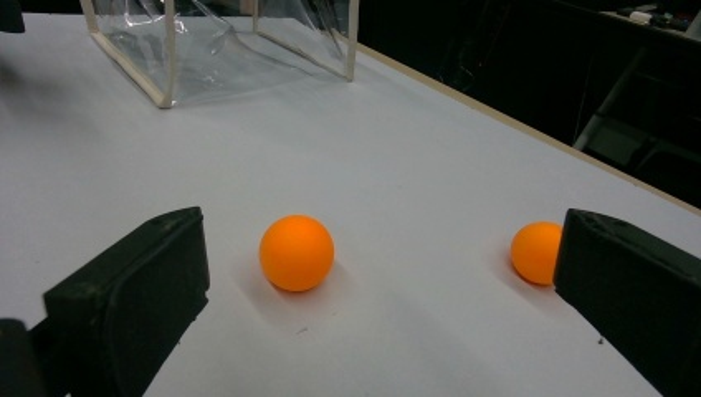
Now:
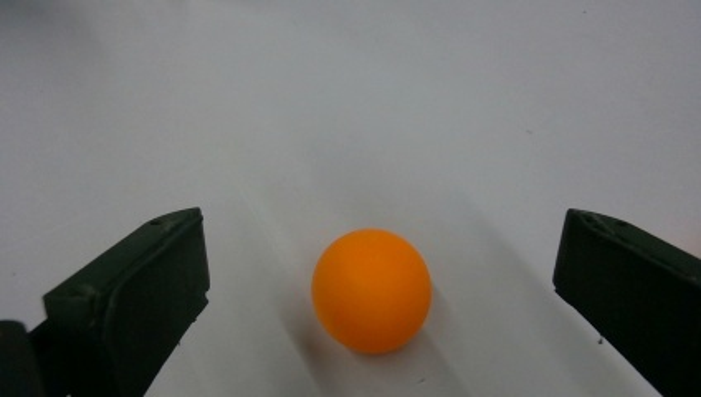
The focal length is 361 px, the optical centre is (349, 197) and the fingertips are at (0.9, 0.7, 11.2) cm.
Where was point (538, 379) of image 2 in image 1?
[410, 312]
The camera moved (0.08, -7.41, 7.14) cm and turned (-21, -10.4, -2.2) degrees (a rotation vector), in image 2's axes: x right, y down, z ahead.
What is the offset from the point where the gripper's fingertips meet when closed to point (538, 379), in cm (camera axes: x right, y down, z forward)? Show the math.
Same point in image 1: (410, 312)
Lens distortion: small
Without the rotation = (410, 312) rotated by (21, 10.4, 2.2) degrees = (474, 181)
Disparity in y = 181 - 379 = -198 px
Pixels from centre = 181 - 197 = -16 px
Depth = (focal length * move down - pixels from centre * move ahead) / disparity = (361 * (-7.41) - (-16) * 7.14) / (-198) = (-2675.01 - (-114.24)) / (-198) = -2560.77 / (-198) = 12.9 cm
Right of the camera = (x - centre x) * depth / focal length = (538 - 349) * 12.9 / 361 = 6.8 cm
Down from the camera = (y - centre y) * depth / focal length = (379 - 197) * 12.9 / 361 = 6.5 cm
Offset = (right, down, depth) - fingertips = (6.8, 6.5, 12.9) - (0.9, 0.7, 11.2) = (5.9, 5.8, 1.7) cm
Between the fingers? no
